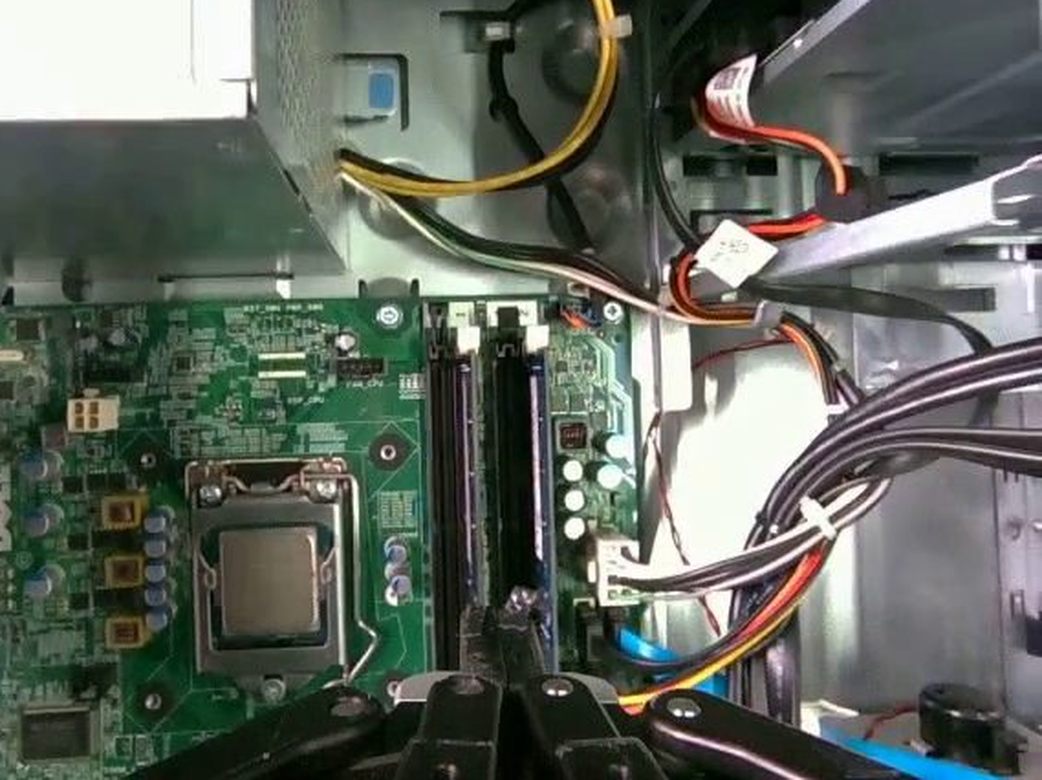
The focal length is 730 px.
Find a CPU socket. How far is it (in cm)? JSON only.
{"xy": [270, 570], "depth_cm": 22.4}
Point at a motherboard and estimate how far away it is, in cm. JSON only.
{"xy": [160, 520], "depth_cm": 22.0}
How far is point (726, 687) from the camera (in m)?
0.20
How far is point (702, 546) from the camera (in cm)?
25.2
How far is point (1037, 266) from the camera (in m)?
0.21
